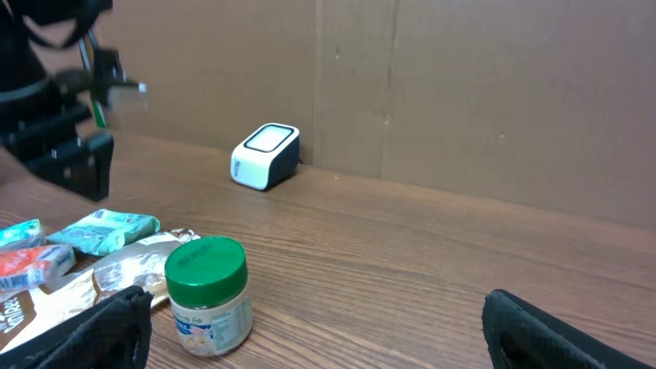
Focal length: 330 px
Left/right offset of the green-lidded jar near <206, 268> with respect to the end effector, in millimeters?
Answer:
Left: 97 millimetres.
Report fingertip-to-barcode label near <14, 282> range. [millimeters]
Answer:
404 millimetres.
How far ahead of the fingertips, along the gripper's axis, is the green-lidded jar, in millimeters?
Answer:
143 millimetres.
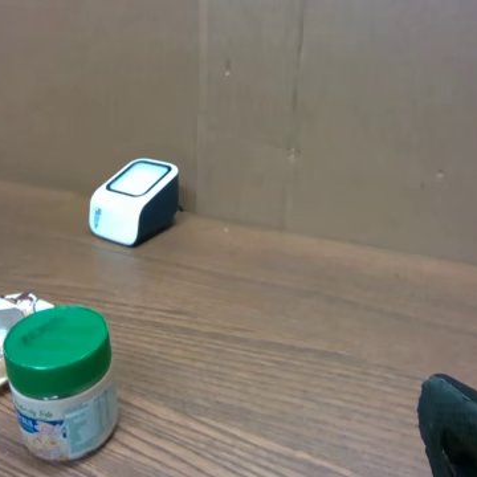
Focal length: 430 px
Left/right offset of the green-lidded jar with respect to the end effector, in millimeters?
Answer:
Left: 98 millimetres.
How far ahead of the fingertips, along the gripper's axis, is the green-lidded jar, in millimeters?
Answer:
138 millimetres.
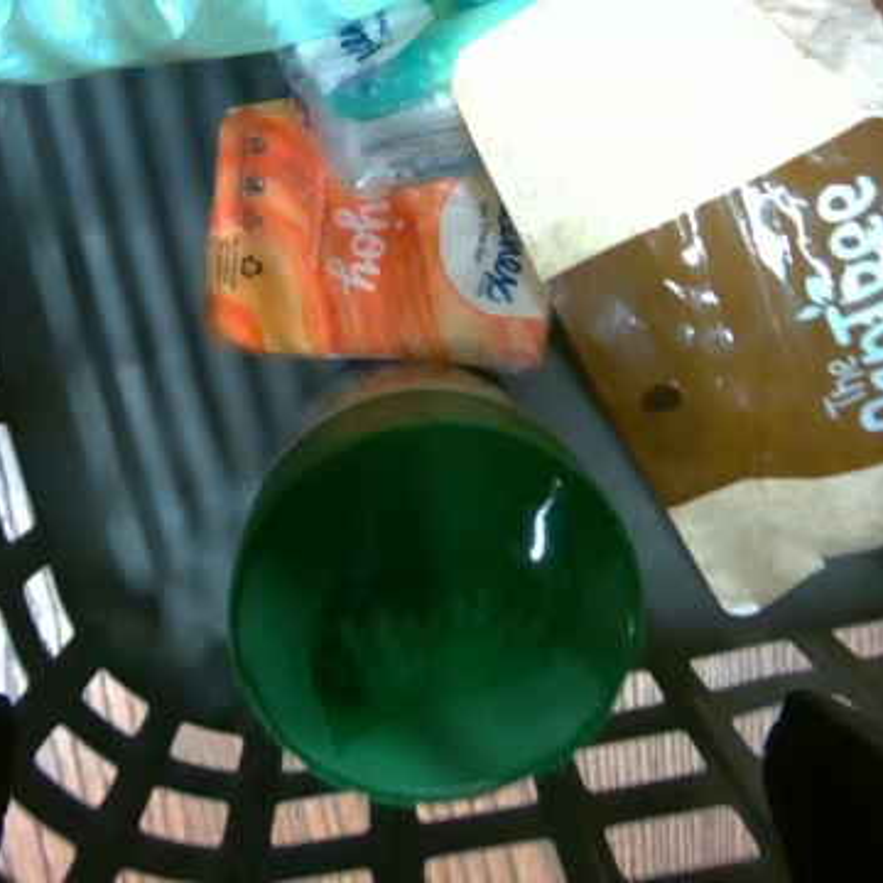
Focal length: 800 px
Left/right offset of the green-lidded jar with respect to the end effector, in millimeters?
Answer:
Right: 10 millimetres.
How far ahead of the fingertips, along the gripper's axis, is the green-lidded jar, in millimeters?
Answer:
31 millimetres.
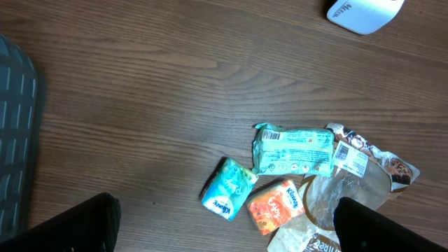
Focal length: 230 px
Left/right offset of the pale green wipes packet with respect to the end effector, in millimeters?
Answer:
Right: 99 millimetres.
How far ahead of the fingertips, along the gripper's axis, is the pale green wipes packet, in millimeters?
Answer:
211 millimetres.
